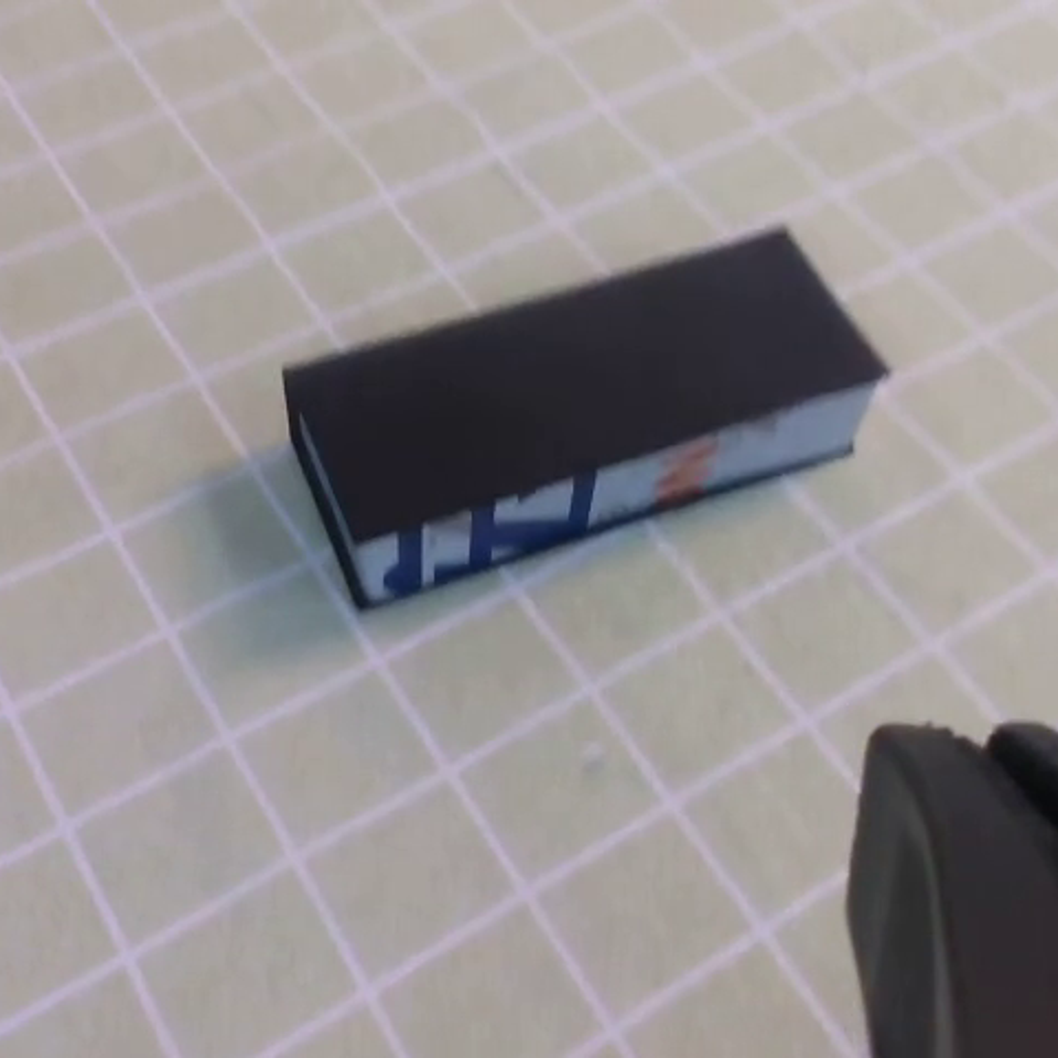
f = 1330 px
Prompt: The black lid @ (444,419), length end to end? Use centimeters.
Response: 16.7 centimeters

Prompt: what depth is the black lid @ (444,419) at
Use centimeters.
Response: 38.5 centimeters

